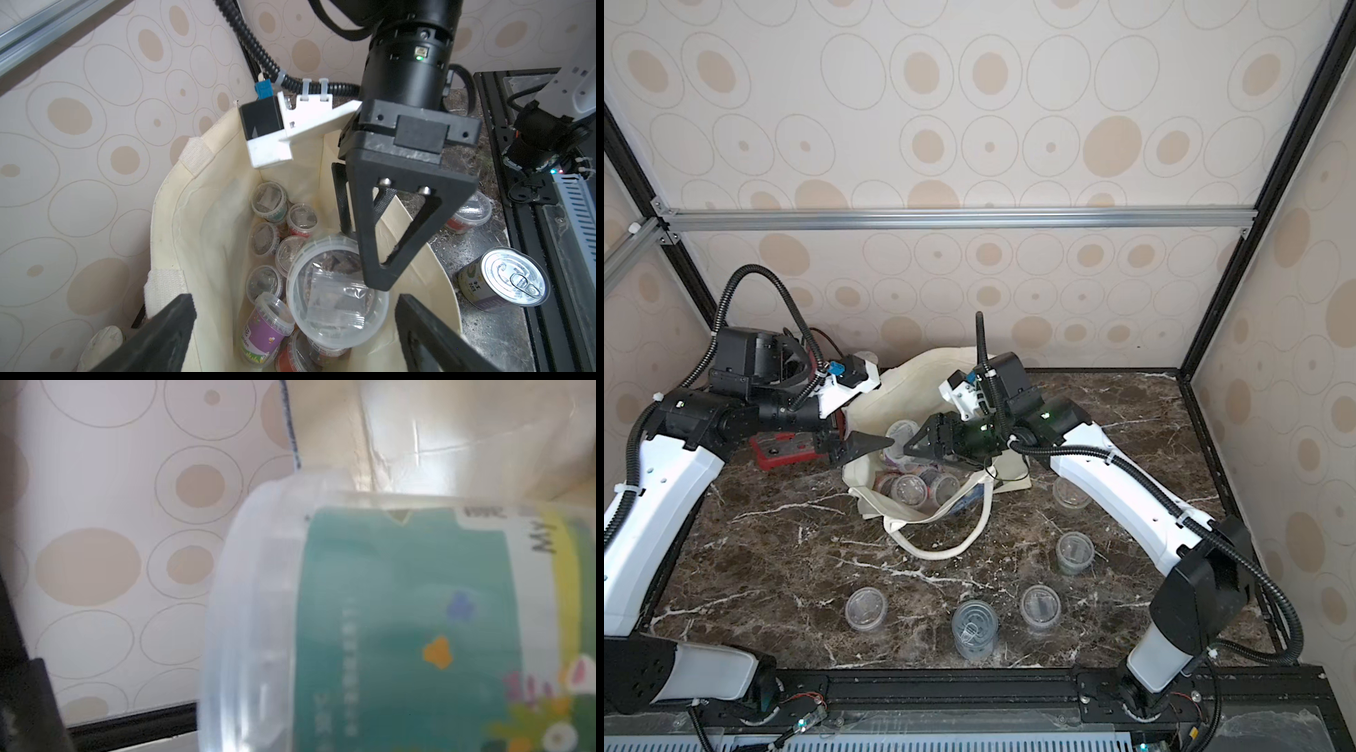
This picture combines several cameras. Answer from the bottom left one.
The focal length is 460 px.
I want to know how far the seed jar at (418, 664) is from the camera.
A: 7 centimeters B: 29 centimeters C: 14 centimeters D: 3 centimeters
A: 7 centimeters
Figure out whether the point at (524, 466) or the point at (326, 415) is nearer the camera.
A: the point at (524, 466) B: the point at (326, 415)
B: the point at (326, 415)
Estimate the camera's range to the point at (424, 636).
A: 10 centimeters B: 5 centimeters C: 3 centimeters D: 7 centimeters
D: 7 centimeters
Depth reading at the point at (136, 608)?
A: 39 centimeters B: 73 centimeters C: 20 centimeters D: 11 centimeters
B: 73 centimeters
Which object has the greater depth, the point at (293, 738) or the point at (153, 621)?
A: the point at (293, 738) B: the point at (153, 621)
B: the point at (153, 621)
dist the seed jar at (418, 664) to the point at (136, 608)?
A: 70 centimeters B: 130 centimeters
A: 70 centimeters
